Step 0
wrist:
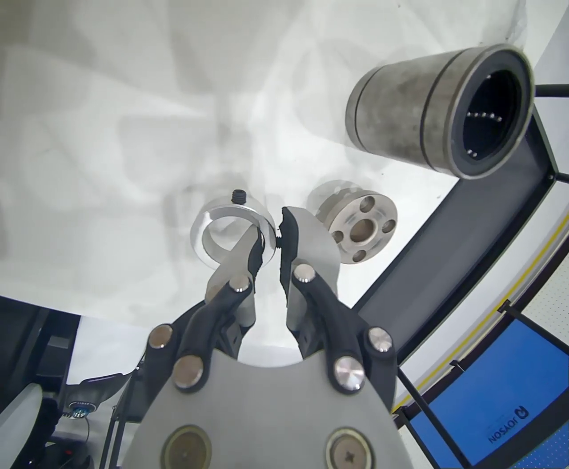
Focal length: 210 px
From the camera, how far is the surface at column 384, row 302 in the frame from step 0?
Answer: 56.0 cm
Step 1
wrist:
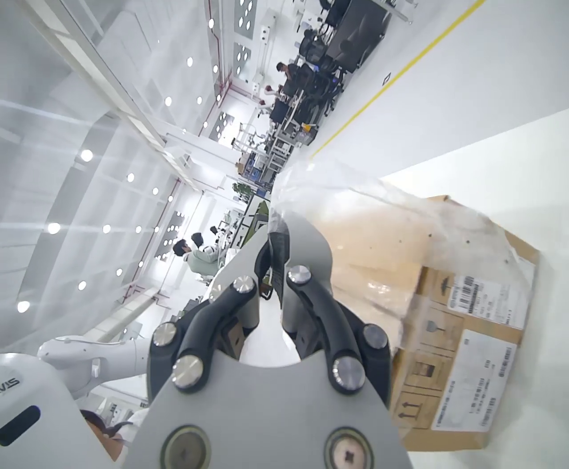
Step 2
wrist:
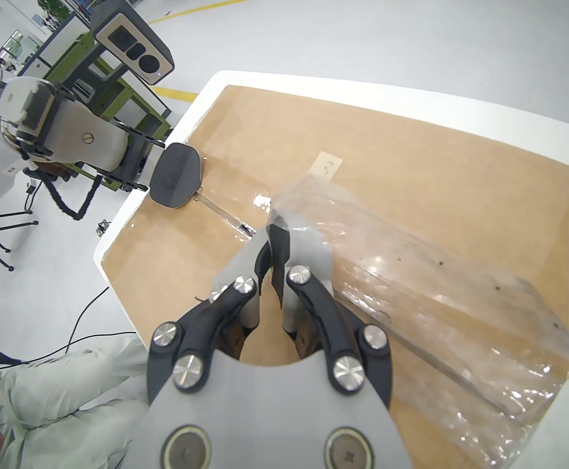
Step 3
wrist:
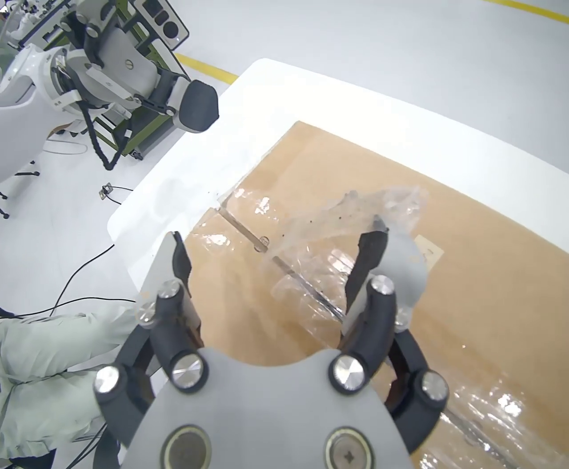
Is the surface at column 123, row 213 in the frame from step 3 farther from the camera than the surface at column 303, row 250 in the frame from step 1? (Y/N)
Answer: Y
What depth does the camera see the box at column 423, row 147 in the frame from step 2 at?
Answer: 12.8 cm
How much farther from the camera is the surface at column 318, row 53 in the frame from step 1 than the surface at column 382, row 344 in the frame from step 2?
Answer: 345.7 cm
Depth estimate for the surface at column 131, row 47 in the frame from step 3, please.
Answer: 19.1 cm
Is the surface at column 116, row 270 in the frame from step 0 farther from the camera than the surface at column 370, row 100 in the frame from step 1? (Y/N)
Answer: N
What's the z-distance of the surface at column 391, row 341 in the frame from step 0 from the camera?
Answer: 6.8 cm
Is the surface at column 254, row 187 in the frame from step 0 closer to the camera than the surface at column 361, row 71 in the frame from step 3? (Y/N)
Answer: Y
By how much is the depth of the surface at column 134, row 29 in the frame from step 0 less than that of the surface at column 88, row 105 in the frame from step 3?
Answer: 12.8 cm
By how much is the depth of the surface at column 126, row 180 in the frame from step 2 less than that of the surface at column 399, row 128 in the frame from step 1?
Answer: 150.5 cm
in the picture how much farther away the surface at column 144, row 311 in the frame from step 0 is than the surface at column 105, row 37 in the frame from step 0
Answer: 7.5 cm
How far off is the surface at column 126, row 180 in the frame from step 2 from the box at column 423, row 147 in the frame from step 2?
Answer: 23.3 cm
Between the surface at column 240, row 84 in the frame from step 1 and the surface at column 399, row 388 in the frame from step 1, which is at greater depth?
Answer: the surface at column 240, row 84 in the frame from step 1
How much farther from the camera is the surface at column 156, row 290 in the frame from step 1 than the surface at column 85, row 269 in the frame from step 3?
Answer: 539.8 cm
